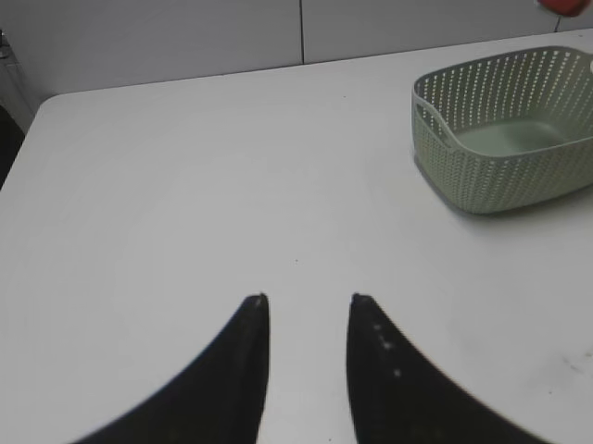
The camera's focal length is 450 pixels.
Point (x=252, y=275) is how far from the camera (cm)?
40.9
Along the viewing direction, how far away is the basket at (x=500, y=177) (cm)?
39.1
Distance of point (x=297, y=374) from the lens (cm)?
34.3
